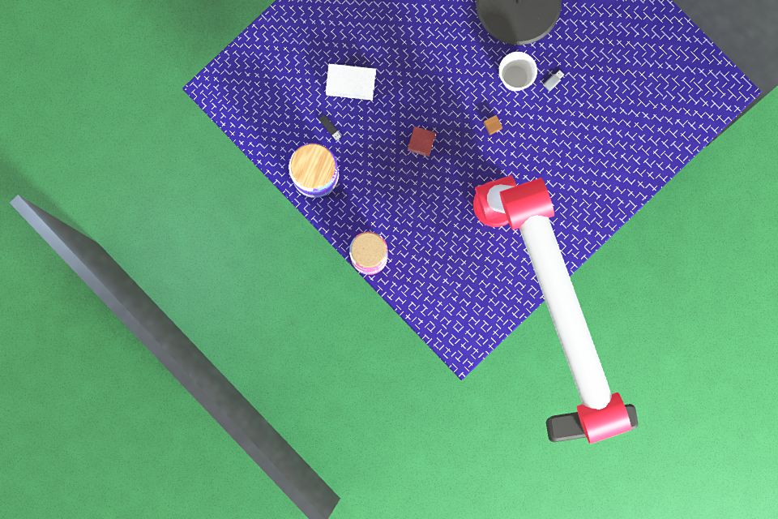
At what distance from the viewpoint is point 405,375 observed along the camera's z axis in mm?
4494

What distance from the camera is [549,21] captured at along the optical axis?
3.813 metres

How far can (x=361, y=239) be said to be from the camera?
143.53 inches

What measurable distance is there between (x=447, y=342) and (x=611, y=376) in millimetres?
809

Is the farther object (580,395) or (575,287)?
(575,287)

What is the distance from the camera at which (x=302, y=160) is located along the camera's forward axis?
3.674 meters

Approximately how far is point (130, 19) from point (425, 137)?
105.4cm

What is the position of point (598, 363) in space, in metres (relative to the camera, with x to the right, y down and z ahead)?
(0.328, 0.163, 3.239)

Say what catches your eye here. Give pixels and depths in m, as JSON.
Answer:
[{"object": "cup", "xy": [518, 70], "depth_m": 3.820}, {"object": "USB stick", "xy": [329, 126], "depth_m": 3.806}]

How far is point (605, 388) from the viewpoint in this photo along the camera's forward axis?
323.9 centimetres

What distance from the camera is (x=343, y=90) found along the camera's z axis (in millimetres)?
3778

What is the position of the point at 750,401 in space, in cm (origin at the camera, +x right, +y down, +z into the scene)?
(78.5, 30.9, 449.0)

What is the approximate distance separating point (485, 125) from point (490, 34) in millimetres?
172

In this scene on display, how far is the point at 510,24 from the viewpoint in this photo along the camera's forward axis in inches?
150.09

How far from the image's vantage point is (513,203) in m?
3.198

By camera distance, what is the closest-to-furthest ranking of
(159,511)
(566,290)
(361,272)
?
(566,290)
(361,272)
(159,511)

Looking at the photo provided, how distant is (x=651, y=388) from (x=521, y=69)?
0.977m

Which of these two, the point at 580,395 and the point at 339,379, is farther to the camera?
the point at 339,379
